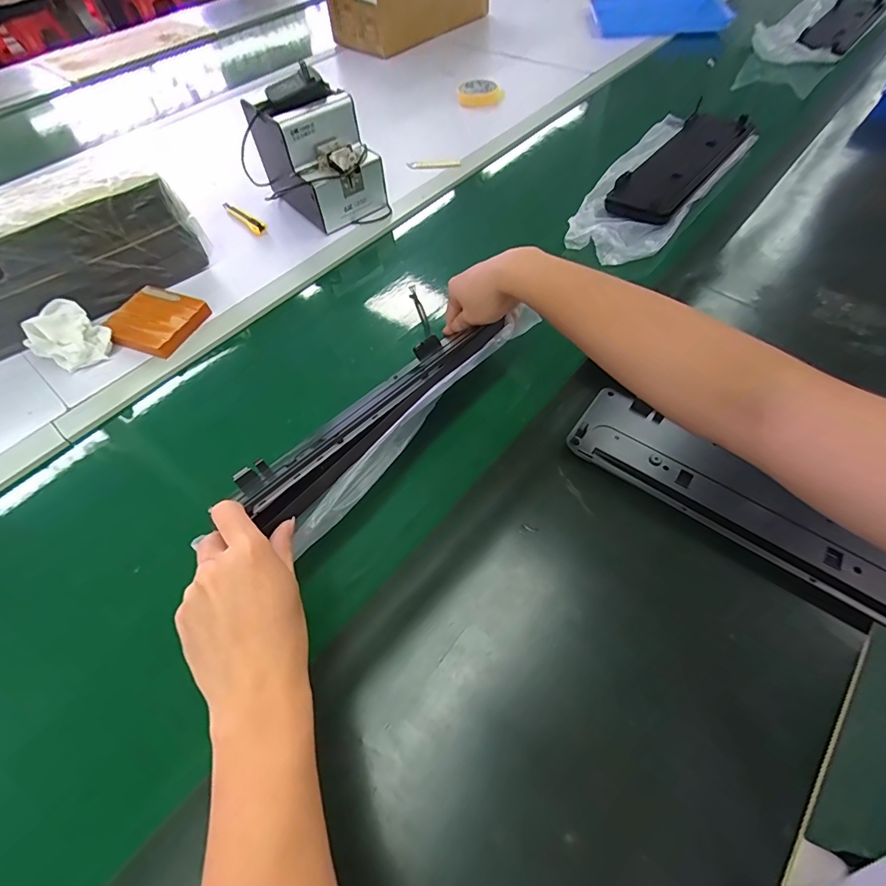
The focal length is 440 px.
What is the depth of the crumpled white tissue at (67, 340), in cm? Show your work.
Edge pixels: (43, 308), (107, 359)
Actual span ≈ 10.5 cm
Span in pixels = √((107 - 43)² + (359 - 308)²) = 82 px
Distance = focal length × actual span / span in pixels = 440 × 10.5 / 82 = 56.3 cm
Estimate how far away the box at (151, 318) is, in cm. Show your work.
Edge pixels: (103, 324), (211, 311)
Actual span ≈ 14.9 cm
Span in pixels = √((211 - 103)² + (324 - 311)²) = 109 px
Distance = focal length × actual span / span in pixels = 440 × 14.9 / 109 = 60.1 cm
